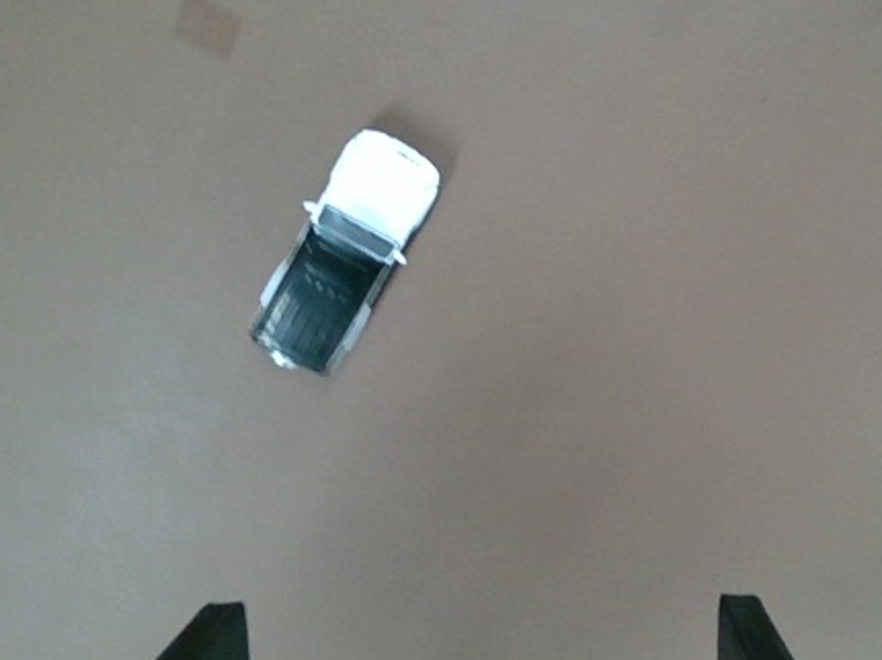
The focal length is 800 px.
- Please give the three-axis offset from the jaws to the jeep located at x=345, y=251.
- 89 millimetres to the left / 73 millimetres up / 251 millimetres forward
